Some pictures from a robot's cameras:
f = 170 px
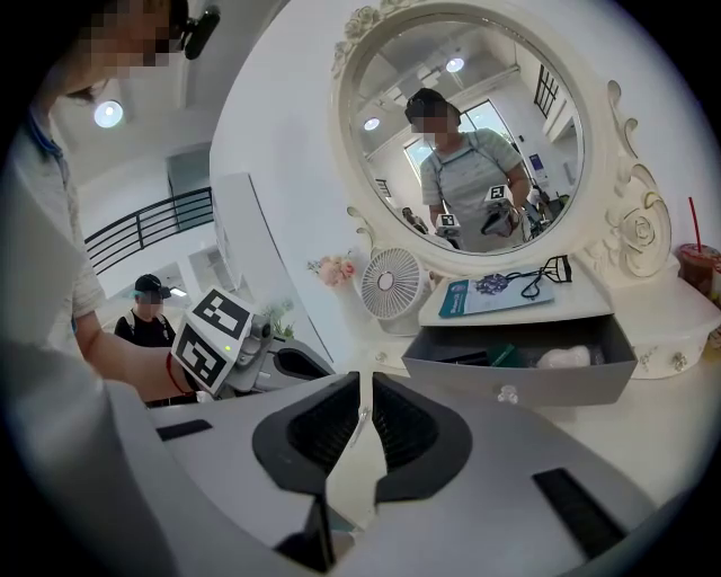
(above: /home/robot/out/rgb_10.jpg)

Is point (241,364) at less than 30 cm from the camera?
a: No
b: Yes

b

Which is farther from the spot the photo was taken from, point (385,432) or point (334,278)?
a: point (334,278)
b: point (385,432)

a

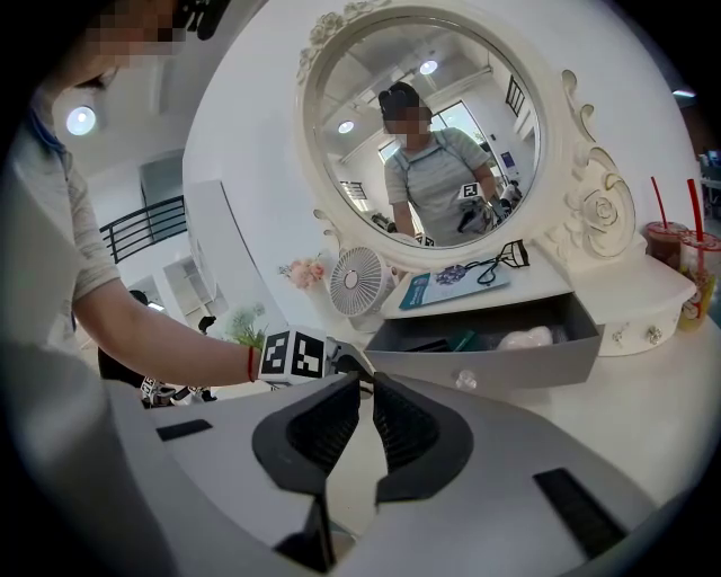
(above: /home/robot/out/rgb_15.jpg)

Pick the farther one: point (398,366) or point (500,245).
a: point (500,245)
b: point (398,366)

a

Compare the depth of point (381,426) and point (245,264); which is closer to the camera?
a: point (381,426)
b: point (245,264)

a

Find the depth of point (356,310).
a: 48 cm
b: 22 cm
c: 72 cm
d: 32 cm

d

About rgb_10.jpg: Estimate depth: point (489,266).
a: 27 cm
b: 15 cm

a

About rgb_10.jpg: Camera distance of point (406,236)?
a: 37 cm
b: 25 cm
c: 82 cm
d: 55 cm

a

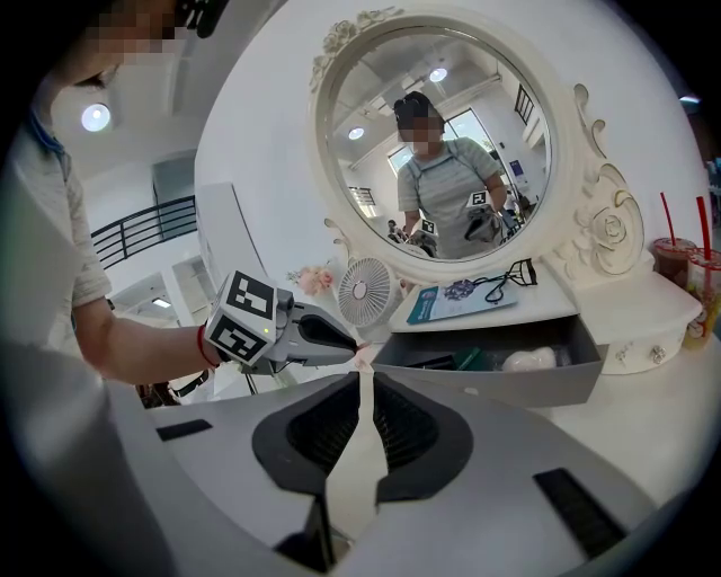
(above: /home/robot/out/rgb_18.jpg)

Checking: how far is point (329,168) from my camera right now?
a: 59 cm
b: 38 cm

b

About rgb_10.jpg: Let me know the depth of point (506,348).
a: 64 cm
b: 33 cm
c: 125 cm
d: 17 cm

d

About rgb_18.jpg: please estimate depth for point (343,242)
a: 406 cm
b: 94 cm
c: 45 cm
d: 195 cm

c

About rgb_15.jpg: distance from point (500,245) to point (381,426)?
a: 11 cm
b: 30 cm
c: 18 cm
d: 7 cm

b

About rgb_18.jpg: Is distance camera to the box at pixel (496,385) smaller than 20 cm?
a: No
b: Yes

b

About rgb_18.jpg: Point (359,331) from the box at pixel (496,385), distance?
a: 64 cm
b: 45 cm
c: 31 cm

c

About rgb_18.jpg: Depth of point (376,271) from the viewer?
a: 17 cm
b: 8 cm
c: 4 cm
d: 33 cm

d

